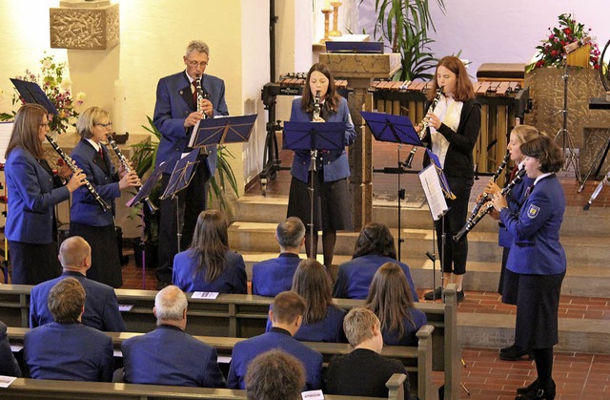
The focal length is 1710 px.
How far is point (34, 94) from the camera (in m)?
12.35
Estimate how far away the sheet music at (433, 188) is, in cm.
1092.0
